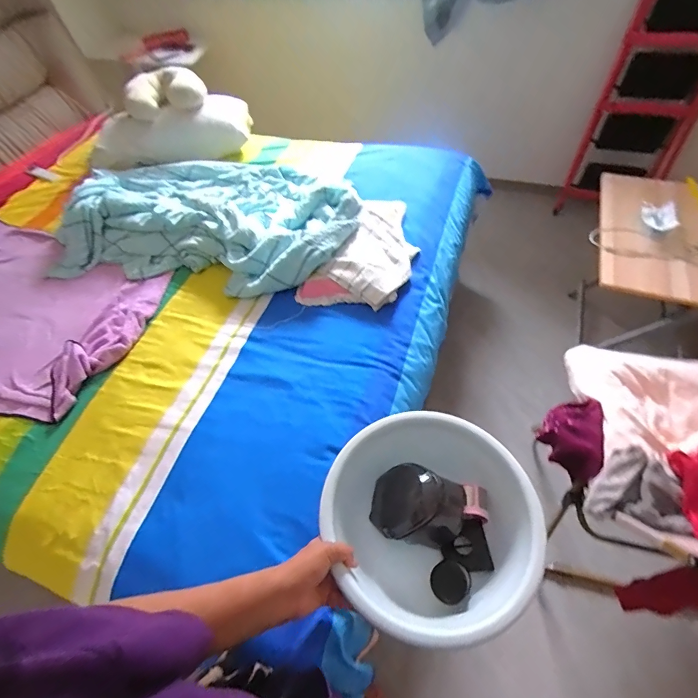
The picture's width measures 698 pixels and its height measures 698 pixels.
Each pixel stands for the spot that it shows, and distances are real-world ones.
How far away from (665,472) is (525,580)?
0.591m

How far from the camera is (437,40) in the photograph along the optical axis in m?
2.010

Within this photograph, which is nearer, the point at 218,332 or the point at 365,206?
the point at 218,332

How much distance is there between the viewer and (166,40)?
70.76 inches

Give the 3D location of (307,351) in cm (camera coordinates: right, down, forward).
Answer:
(-11.2, 0.8, 103.9)

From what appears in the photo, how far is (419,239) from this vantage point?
4.172 ft

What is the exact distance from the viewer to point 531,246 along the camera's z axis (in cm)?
242.0

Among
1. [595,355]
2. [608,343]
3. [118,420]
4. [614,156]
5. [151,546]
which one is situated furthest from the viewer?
[614,156]

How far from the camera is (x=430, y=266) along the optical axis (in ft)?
3.954

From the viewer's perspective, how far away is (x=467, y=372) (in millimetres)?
2155

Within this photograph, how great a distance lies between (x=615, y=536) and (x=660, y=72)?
6.601 feet

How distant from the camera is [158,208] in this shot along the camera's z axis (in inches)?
48.02

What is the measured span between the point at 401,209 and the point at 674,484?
107.8 centimetres

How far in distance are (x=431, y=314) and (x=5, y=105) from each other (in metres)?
1.827

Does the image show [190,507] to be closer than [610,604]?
Yes

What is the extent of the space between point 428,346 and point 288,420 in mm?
440

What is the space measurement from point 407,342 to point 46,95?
5.764 feet

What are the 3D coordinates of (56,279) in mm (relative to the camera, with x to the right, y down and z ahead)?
(-981, -233, 1274)

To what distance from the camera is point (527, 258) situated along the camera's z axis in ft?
7.901

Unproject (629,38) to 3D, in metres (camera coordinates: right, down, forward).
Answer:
(1.228, -1.359, 1.662)

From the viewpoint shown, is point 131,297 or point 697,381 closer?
point 697,381

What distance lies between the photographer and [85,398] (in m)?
0.996

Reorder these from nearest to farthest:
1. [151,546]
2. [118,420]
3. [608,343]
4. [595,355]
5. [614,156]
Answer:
1. [151,546]
2. [118,420]
3. [595,355]
4. [608,343]
5. [614,156]
